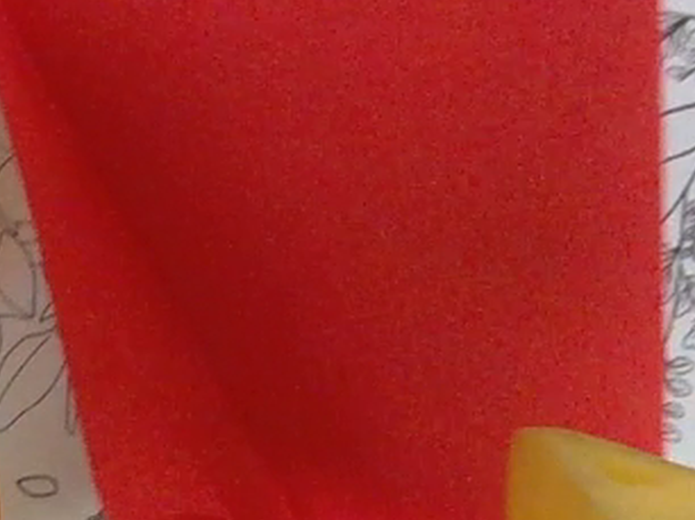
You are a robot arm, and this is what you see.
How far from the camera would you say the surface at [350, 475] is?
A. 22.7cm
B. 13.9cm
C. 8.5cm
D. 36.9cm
B.
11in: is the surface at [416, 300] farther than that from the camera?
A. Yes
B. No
B.
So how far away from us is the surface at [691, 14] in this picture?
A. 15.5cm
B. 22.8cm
A.
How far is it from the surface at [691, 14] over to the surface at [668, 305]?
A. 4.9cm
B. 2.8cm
A.
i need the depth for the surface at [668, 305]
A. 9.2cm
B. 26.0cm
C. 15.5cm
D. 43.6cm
C.
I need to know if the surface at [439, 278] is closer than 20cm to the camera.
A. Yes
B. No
A.
